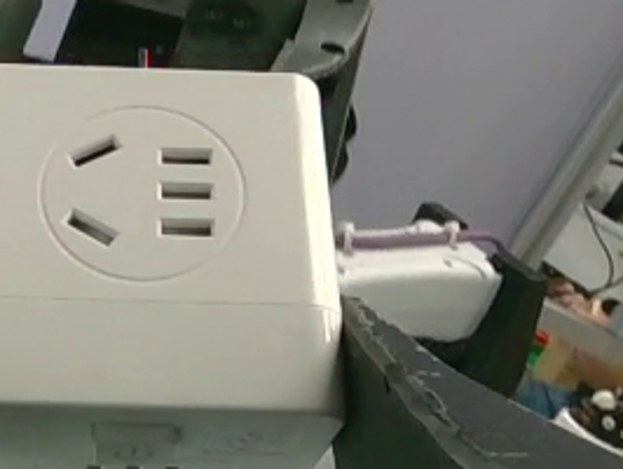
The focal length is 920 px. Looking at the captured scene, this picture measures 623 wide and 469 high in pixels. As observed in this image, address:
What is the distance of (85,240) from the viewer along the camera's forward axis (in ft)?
0.435

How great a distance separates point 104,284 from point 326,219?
0.037m

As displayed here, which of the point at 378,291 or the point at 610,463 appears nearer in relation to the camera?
the point at 610,463

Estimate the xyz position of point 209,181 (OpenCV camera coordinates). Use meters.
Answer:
(-0.016, -0.008, 0.142)

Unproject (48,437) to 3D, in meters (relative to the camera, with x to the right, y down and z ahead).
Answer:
(-0.039, 0.030, 0.131)

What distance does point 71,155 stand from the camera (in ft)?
0.456

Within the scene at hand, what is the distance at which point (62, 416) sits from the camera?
12.4 centimetres

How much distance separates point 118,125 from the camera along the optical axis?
14.3 centimetres

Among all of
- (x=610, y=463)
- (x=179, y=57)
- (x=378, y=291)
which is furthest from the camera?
(x=378, y=291)

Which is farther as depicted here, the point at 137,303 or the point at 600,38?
the point at 600,38

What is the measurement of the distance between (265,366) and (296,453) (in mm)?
20

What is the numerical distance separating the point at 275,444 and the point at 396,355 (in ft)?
0.097

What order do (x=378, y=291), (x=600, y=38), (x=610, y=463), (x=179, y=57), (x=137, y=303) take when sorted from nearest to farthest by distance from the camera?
(x=610, y=463) → (x=137, y=303) → (x=179, y=57) → (x=378, y=291) → (x=600, y=38)

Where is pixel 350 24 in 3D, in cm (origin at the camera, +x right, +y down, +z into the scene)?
(1.1, -6.7, 29.6)

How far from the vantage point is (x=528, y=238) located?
2.885 feet

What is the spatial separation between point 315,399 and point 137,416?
0.98 inches

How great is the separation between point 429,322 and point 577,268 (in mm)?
608

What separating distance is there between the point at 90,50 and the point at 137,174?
7.73 inches

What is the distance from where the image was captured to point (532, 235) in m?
0.879

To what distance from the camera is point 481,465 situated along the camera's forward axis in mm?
86

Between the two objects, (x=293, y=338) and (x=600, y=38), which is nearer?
(x=293, y=338)

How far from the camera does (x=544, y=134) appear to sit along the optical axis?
0.870 m

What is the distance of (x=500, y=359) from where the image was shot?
555 mm
